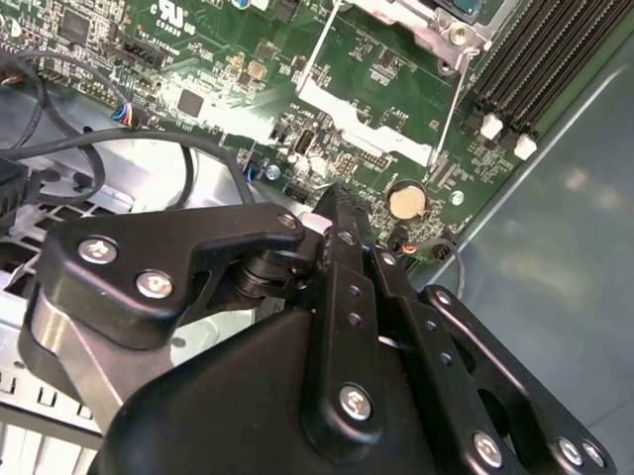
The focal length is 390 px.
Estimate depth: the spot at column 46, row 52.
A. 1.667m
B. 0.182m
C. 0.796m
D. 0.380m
B.
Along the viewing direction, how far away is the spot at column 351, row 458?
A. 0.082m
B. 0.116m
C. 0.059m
C.
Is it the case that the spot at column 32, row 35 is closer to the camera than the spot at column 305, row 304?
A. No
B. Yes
A.
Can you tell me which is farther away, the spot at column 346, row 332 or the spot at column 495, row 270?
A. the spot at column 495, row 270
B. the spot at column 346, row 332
A.
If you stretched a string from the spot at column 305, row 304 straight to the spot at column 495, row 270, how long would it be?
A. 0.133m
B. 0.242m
A.
